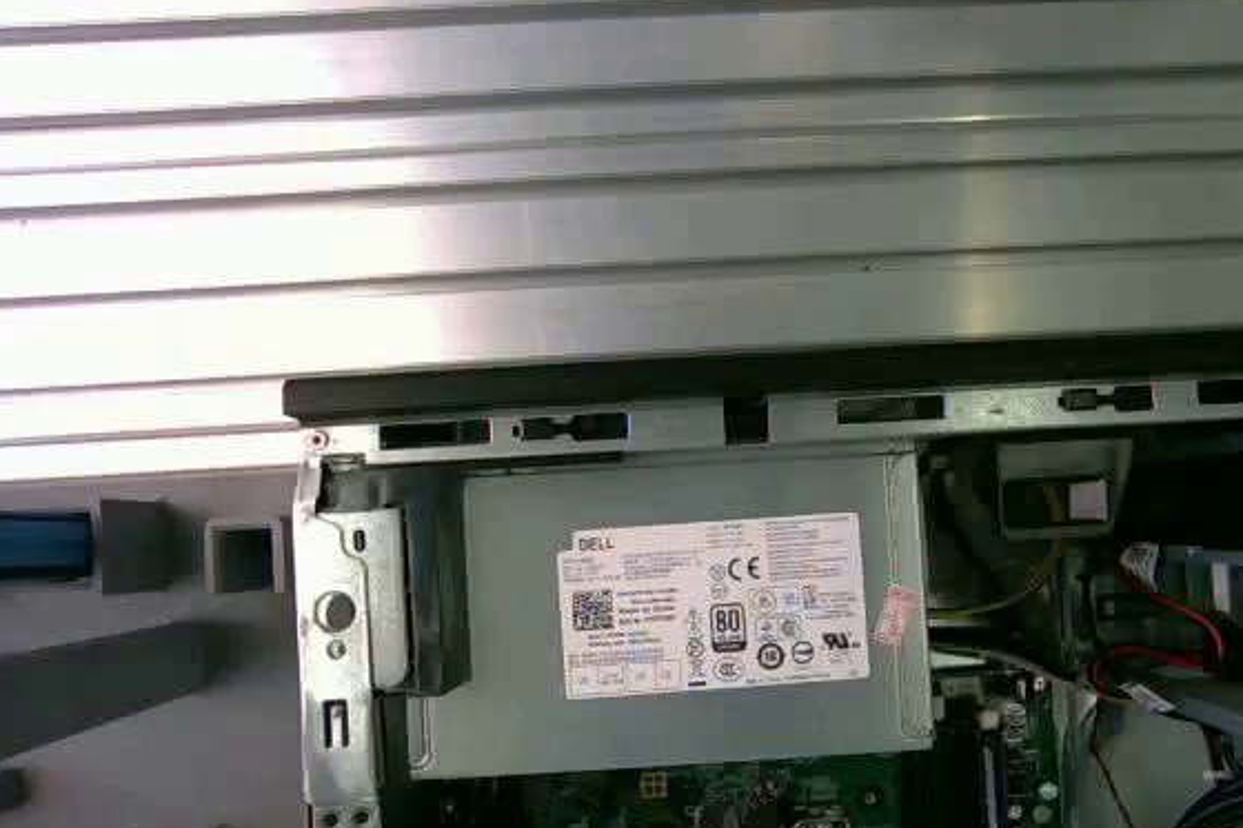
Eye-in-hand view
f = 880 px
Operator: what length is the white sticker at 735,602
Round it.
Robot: 3 inches
